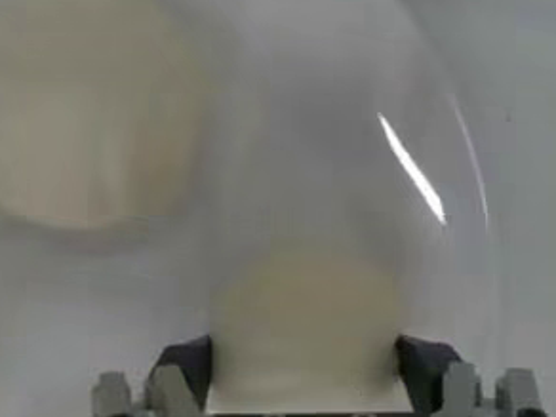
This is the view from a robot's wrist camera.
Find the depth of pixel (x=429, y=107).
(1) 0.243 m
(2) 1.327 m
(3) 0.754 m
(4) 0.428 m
1
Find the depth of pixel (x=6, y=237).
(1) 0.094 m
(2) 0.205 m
2
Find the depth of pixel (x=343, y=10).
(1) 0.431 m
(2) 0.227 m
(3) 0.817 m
2
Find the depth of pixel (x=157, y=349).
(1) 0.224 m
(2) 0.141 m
1
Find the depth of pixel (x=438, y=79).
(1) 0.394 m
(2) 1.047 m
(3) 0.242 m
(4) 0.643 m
3
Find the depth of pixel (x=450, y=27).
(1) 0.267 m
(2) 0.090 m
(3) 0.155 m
1
